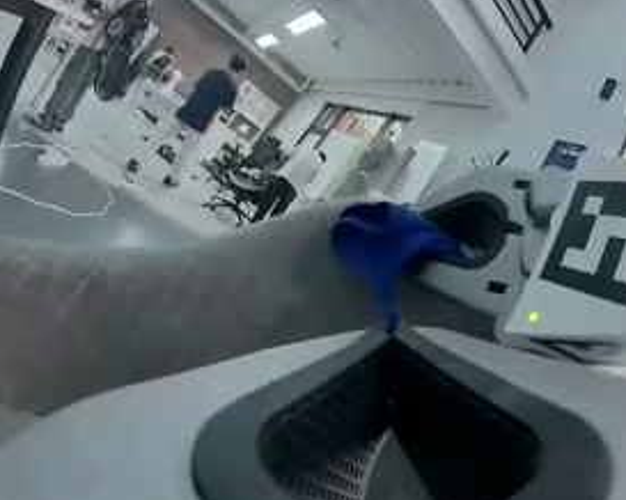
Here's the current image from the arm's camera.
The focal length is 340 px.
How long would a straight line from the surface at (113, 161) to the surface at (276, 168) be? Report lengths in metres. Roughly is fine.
2.0

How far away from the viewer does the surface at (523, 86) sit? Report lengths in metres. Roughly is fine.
2.6

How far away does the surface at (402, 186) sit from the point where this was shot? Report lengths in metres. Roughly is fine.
3.1

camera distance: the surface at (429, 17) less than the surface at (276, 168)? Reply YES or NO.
YES

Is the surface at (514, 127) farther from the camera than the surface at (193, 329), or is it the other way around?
surface at (514, 127)

